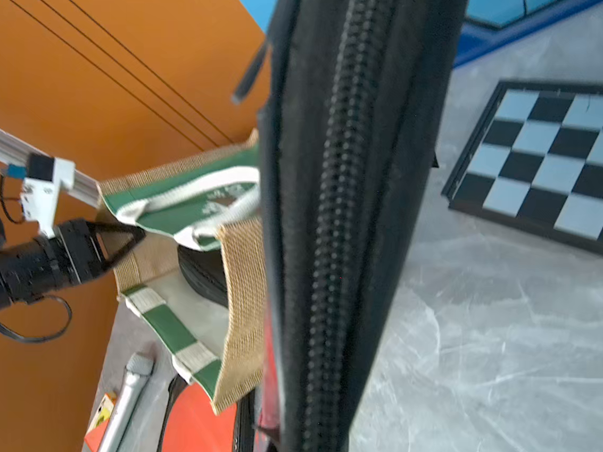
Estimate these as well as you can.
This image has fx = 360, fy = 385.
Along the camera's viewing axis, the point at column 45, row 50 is 59.3 cm out.
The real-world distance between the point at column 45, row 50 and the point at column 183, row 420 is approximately 59.5 cm.
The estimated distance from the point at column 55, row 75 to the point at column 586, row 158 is 78.0 cm.
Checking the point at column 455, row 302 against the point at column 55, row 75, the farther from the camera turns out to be the point at column 55, row 75.
